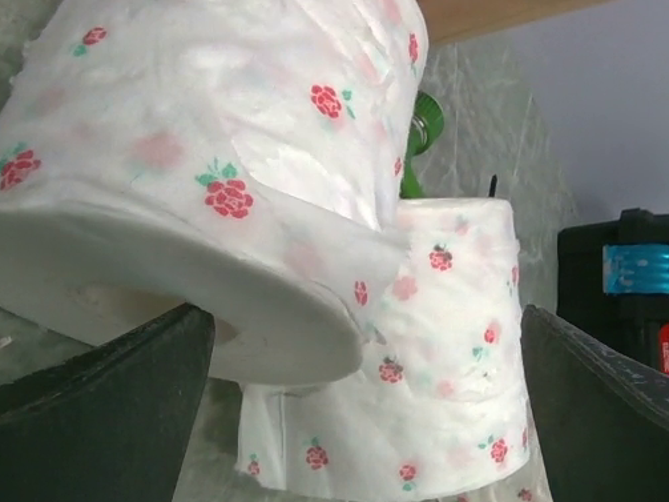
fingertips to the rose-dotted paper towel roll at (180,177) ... 2.3 in
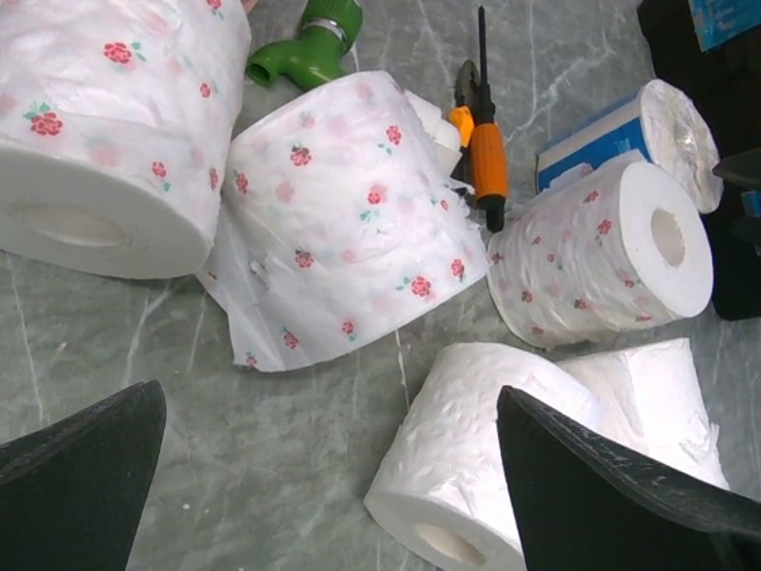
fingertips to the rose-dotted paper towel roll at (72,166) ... 4.9 in
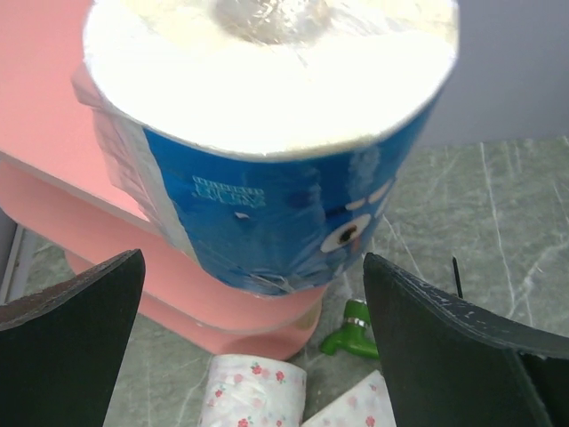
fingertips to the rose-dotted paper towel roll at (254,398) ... 11.3 in
